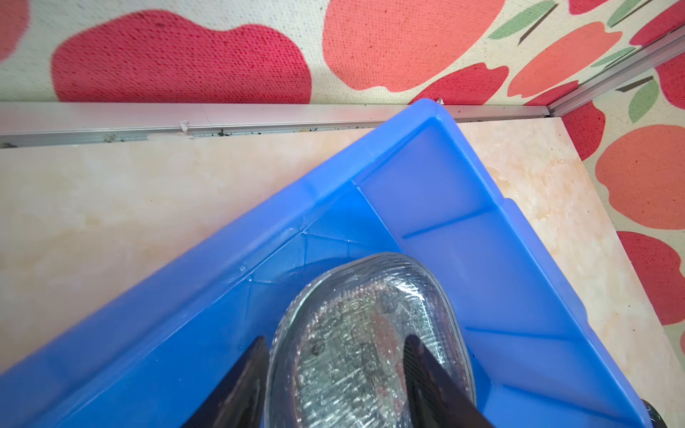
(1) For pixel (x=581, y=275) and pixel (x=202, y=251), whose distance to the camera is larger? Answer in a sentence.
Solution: My answer is pixel (x=581, y=275).
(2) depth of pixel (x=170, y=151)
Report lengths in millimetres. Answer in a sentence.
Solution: The depth is 164 mm.
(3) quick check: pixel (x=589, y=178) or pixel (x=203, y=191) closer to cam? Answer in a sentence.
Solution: It looks like pixel (x=203, y=191) is nearer.
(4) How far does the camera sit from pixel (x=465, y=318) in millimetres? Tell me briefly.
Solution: 209 mm, roughly.
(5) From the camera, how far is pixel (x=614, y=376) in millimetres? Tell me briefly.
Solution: Around 147 mm.
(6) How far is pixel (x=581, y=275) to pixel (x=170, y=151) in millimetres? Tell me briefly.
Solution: Looks like 536 mm.
